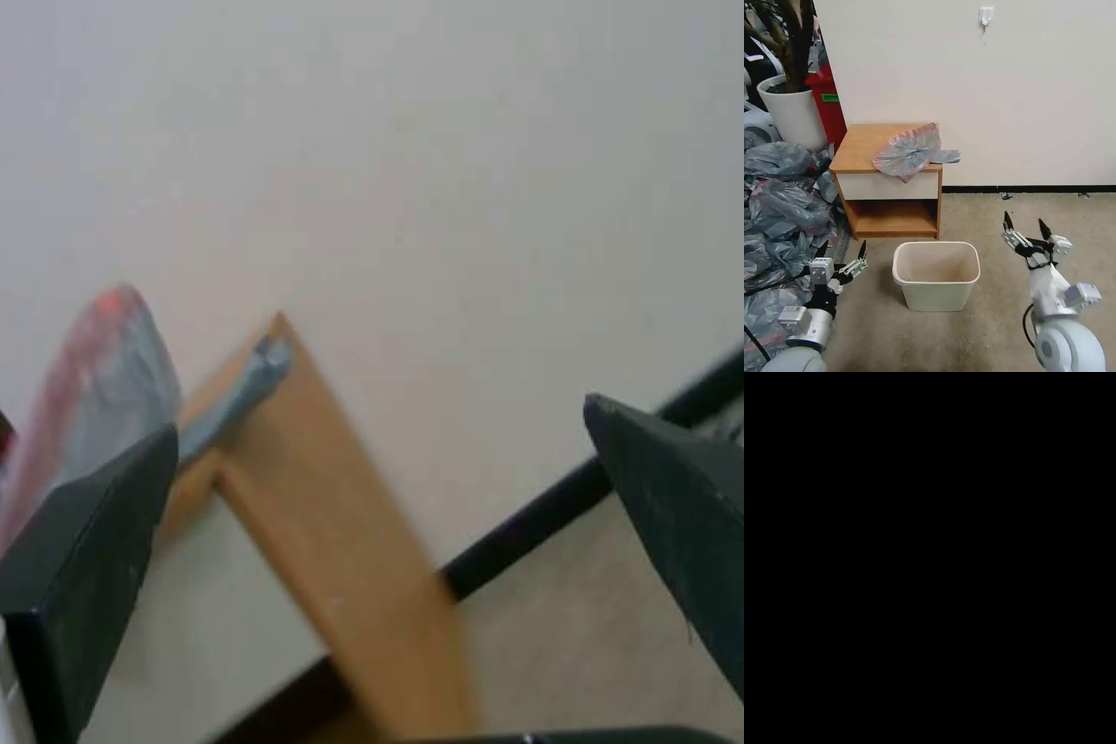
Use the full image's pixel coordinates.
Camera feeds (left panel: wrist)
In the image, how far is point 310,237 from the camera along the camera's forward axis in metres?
0.668

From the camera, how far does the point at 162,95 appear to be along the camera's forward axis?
61.4 cm

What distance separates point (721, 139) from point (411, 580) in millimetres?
572

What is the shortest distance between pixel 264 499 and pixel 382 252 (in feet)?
1.129

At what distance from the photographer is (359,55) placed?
0.609 metres

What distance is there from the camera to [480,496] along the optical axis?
791 mm

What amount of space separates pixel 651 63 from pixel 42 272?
32.05 inches

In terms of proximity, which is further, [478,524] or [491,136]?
[478,524]

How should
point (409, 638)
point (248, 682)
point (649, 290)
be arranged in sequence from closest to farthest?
point (248, 682), point (409, 638), point (649, 290)

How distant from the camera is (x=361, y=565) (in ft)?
1.754

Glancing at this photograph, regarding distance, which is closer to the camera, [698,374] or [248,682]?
[248,682]

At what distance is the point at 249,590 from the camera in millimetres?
412

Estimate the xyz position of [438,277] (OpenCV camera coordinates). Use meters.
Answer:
(0.089, -0.097, 0.690)

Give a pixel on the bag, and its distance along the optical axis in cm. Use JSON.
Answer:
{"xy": [107, 384], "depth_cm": 37.9}

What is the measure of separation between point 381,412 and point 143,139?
16.55 inches

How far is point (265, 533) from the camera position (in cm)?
39.8

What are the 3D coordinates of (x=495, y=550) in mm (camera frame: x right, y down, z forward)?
(194, 211, 811)

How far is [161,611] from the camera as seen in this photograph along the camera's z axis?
41.4 cm
